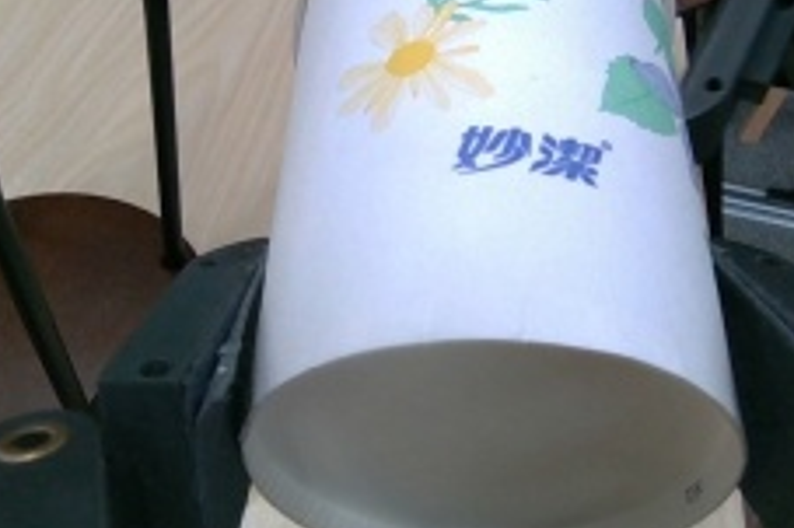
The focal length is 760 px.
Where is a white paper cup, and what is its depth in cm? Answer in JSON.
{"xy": [494, 428], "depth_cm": 7.2}
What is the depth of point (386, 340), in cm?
6.3
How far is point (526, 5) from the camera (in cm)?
8.0
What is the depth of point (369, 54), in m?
0.082
